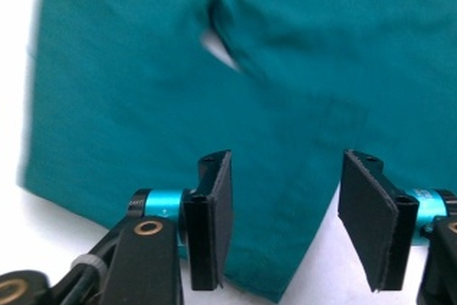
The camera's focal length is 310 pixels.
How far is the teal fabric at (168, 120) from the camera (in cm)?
16.0
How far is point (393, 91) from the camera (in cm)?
17.6
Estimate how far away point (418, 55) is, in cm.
18.9
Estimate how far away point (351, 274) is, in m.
0.129
